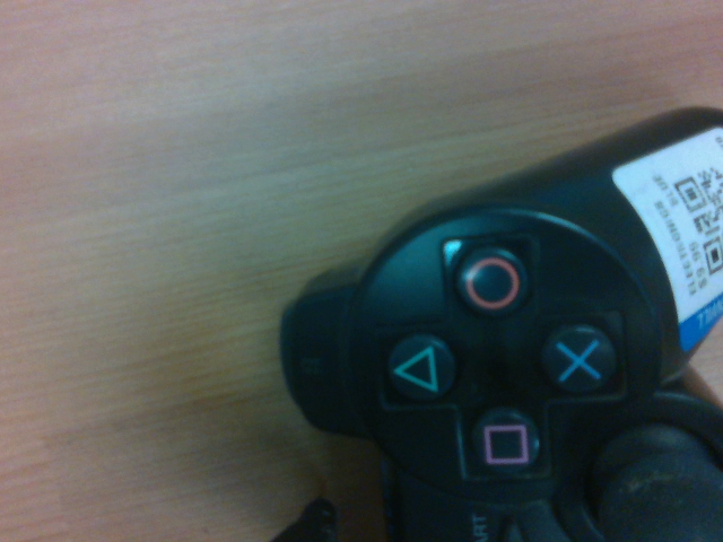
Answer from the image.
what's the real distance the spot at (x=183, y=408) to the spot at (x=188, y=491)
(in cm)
1.8 cm.
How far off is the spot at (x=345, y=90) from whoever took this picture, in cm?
13.0 cm.
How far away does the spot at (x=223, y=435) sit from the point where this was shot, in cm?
13.9 cm.
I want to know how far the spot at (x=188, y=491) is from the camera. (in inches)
5.5 in.
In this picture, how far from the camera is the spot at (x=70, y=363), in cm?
13.4 cm.
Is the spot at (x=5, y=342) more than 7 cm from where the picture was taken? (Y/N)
Y.
